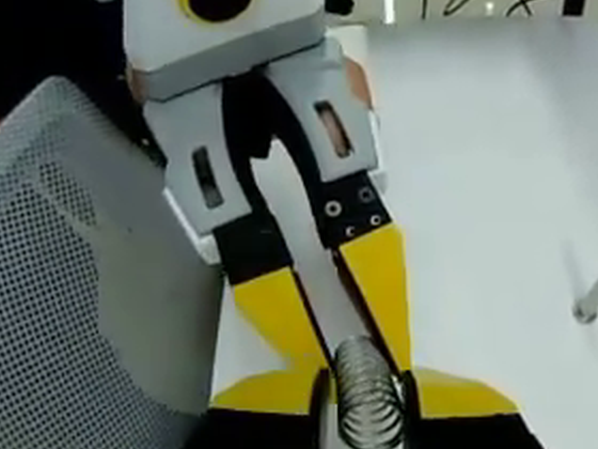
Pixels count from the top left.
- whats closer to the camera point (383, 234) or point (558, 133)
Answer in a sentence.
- When point (383, 234) and point (558, 133) are compared by distance to the camera, the closer is point (383, 234).
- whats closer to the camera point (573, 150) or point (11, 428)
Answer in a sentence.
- When point (573, 150) and point (11, 428) are compared by distance to the camera, the closer is point (11, 428).
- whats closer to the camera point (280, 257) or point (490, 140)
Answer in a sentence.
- When point (280, 257) and point (490, 140) are compared by distance to the camera, the closer is point (280, 257).
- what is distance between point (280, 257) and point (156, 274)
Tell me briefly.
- The distance separating point (280, 257) and point (156, 274) is roughly 16.8 cm.
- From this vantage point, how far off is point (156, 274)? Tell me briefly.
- The camera sees point (156, 274) at a depth of 28.6 cm.
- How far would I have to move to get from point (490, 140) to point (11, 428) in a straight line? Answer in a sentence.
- A straight line from point (490, 140) to point (11, 428) would be 38.8 cm long.
